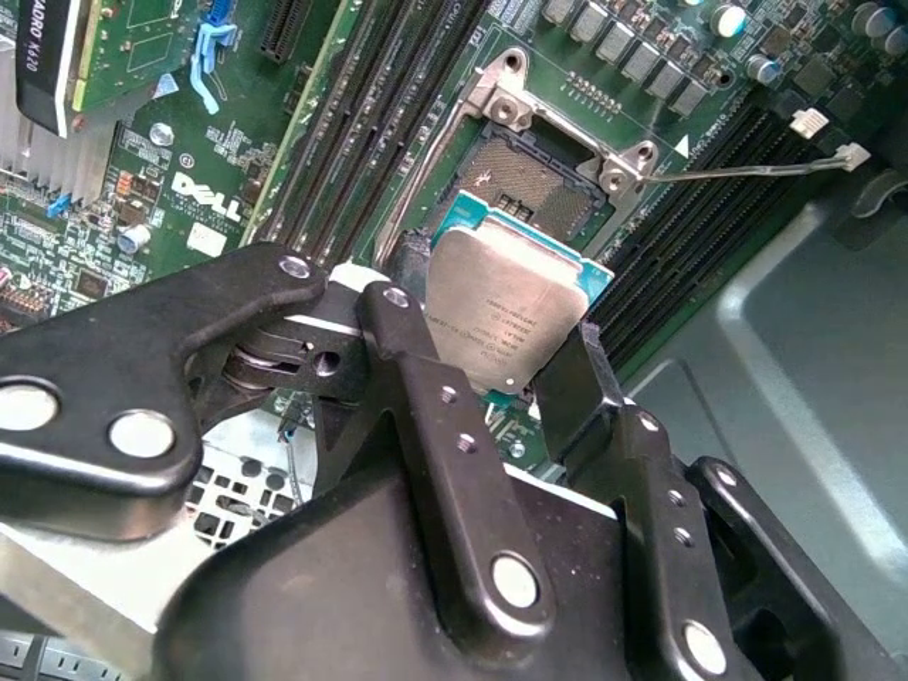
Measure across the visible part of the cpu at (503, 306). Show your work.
Physical size ≈ 4.1 cm
Edges: (429, 264), (564, 340)
Apparent size = √((564 - 429)² + (340 - 264)²) = 155 px
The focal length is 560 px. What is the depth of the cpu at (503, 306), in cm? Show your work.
Distance from the camera = focal length × physical size / apparent size = 560 × 4.1 / 155 = 14.8 cm
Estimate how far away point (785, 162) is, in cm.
19.3
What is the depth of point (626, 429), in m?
0.114
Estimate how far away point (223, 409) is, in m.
0.098
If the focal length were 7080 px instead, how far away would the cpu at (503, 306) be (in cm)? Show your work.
Distance from the camera = focal length × physical size / apparent size = 7080 × 4.1 / 155 = 187.3 cm
